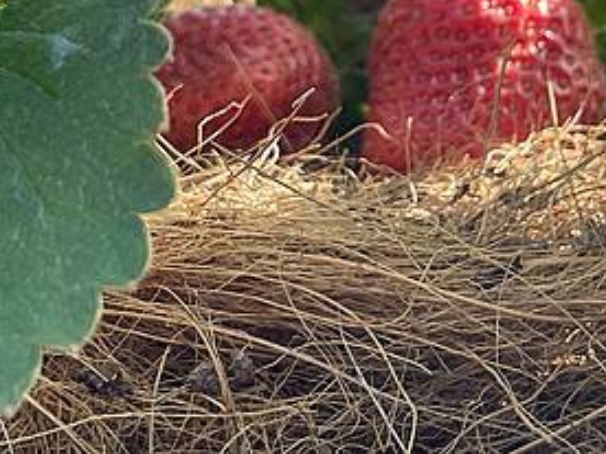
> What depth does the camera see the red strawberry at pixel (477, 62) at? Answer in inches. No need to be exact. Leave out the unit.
17
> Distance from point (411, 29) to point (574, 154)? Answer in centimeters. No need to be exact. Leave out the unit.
3
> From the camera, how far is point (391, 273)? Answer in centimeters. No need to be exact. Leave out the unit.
41
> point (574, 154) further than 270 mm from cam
Yes
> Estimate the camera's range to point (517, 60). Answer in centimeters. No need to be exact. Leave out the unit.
44
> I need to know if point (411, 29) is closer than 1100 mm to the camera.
Yes
